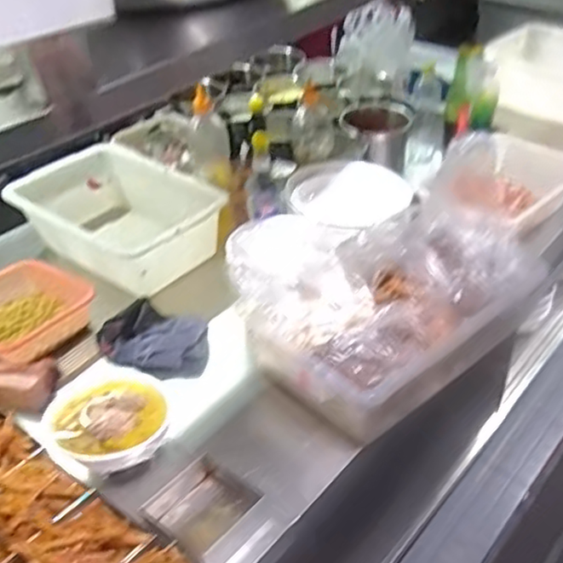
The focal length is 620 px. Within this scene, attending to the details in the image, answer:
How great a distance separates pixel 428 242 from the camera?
1099 mm

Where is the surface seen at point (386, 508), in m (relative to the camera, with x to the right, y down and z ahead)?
(0.256, 0.555, 1.434)

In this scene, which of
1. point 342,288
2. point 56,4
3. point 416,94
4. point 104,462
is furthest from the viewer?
point 416,94

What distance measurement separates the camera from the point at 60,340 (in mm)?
1184

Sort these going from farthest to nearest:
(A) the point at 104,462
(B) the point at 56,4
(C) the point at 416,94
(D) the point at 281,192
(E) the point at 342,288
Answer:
(C) the point at 416,94 > (D) the point at 281,192 > (E) the point at 342,288 > (A) the point at 104,462 > (B) the point at 56,4

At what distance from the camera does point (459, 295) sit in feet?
3.34

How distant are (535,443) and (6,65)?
1817mm

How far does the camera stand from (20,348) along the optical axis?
1131 mm

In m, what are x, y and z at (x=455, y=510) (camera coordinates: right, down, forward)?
(0.503, 0.660, 1.676)

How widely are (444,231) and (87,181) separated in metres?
0.85

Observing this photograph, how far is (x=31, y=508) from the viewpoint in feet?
2.73

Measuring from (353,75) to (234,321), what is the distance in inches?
41.63

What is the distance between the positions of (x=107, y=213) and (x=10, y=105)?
35.40 inches

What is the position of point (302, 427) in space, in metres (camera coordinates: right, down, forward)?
(0.036, 0.242, 0.998)

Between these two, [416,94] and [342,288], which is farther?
[416,94]

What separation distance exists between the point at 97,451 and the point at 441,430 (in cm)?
90.1

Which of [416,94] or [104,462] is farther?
[416,94]

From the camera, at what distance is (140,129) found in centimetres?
176.7

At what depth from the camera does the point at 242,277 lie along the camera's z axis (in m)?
1.05

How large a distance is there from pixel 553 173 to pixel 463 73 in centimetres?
41.3

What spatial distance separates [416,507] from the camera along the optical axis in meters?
1.46

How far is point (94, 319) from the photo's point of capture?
125.1 cm

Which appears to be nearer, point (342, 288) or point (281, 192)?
point (342, 288)
